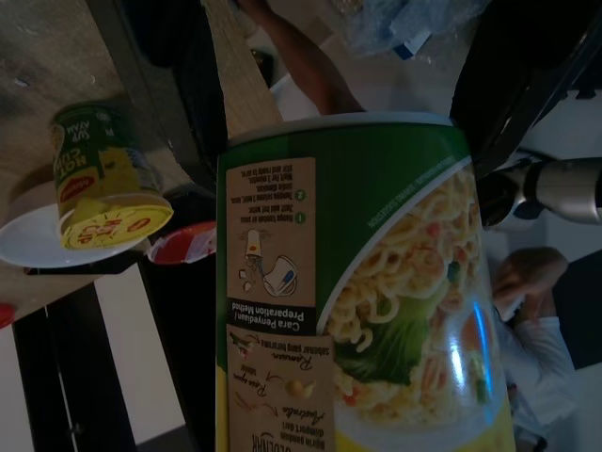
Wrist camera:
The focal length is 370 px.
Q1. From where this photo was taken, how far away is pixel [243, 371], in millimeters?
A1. Approximately 79mm.

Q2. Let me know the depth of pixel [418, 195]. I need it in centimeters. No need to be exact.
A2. Approximately 7cm.

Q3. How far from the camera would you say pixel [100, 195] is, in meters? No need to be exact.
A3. Approximately 0.29m.

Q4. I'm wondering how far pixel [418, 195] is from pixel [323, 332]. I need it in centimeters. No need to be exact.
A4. Approximately 3cm.

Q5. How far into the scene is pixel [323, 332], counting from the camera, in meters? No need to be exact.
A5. Approximately 0.07m.

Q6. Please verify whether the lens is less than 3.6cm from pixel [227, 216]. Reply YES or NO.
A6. NO.

